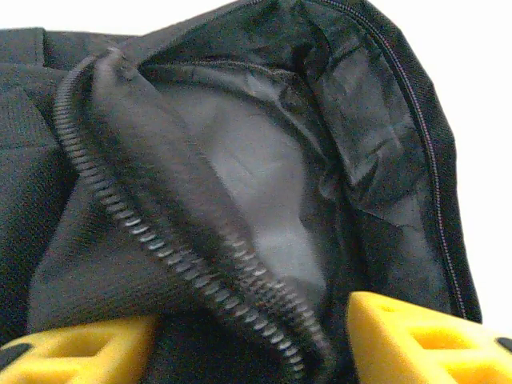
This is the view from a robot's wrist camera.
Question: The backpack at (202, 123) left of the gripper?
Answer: Yes.

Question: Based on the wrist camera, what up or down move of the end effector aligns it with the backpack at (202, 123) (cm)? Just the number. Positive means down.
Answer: -2

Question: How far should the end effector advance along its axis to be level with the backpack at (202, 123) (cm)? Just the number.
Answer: 14

